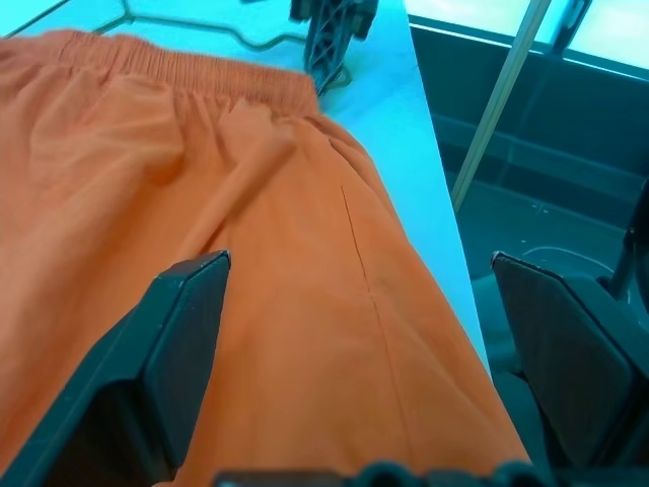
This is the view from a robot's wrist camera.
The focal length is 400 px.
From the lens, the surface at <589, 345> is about 6.9 cm away.
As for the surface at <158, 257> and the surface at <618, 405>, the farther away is the surface at <158, 257>.
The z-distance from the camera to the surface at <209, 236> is 17.0 cm.
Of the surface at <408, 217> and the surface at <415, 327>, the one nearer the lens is the surface at <415, 327>.
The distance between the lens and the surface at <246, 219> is 19.0 cm.
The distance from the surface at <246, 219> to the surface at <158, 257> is 4.3 cm.
